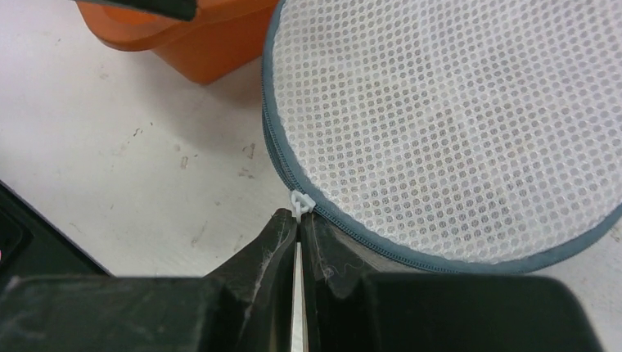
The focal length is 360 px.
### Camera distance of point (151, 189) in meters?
approximately 0.31 m

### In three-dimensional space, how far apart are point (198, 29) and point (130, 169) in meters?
approximately 0.15 m

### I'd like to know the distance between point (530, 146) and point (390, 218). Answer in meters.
approximately 0.06 m

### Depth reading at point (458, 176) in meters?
approximately 0.14 m

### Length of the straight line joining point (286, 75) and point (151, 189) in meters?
approximately 0.21 m

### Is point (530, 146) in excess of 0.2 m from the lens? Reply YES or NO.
NO

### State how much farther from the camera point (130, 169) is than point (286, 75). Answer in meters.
approximately 0.17 m

